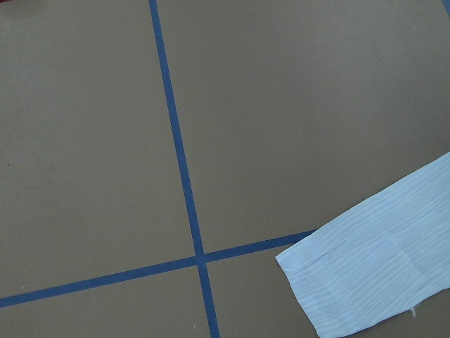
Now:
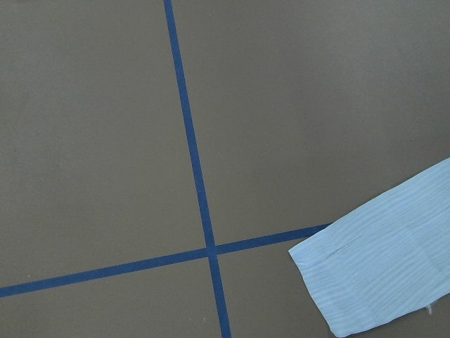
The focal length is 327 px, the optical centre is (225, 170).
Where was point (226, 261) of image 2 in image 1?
[214, 269]
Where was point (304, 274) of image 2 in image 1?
[290, 279]
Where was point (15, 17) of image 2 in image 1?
[8, 34]
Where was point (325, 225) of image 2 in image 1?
[311, 231]
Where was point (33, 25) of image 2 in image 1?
[25, 42]
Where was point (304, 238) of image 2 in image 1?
[290, 244]
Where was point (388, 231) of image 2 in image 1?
[372, 236]
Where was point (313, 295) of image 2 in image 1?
[300, 300]
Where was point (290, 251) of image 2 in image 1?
[276, 257]
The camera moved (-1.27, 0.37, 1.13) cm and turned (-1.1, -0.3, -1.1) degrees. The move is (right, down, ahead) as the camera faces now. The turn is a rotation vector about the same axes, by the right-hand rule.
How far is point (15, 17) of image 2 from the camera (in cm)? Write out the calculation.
Same point in image 1: (8, 34)
Lens distortion: small
Without the rotation = (8, 34) rotated by (1.1, 0.3, 1.1) degrees = (11, 23)
Parallax in y = 23 - 17 = 6 px, too small to triangulate
Depth: about 42.7 cm
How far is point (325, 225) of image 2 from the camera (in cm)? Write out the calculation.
Same point in image 1: (311, 231)
Lens distortion: small
Without the rotation = (311, 231) rotated by (1.1, 0.3, 1.1) degrees = (311, 226)
Parallax in x = 311 - 325 = -14 px
Pixels from centre = 311 - 225 = 86 px
Depth = (focal length * move right - pixels from centre * move ahead) / parallax = (327 * (-1.27) - 86 * 1.13) / (-14) = (-415.29 - 97.18) / (-14) = -512.47 / (-14) = 36.6 cm
